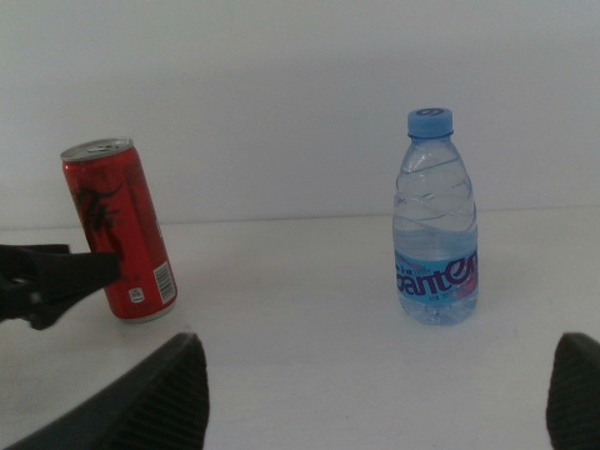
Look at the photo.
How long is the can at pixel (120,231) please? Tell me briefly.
The estimated length of the can at pixel (120,231) is 15.3cm.
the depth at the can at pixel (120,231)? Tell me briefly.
The estimated depth of the can at pixel (120,231) from the camera is 44.3cm.
